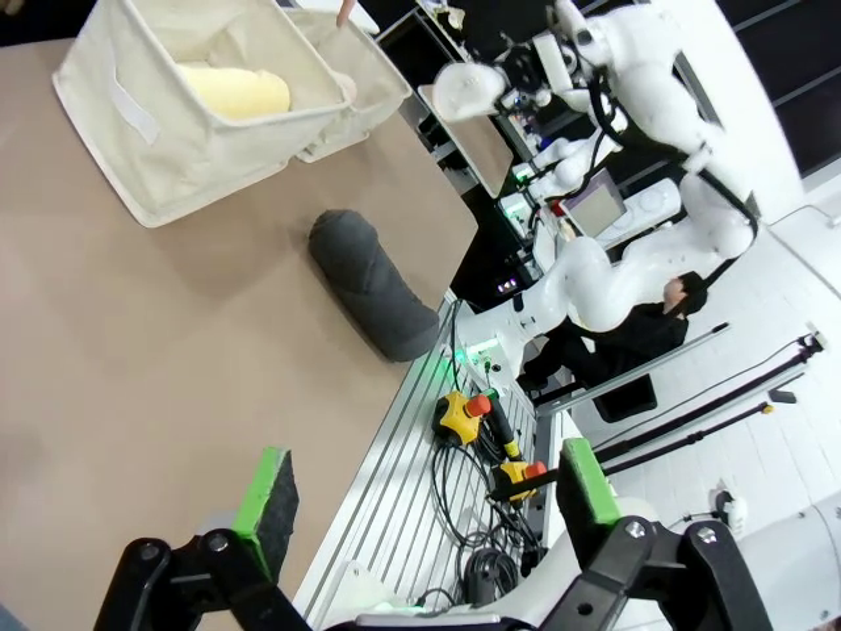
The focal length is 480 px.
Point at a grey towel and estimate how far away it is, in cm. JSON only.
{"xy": [375, 283], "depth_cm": 55.7}
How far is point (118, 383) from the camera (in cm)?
30.6
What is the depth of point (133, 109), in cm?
32.7
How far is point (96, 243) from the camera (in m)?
0.333
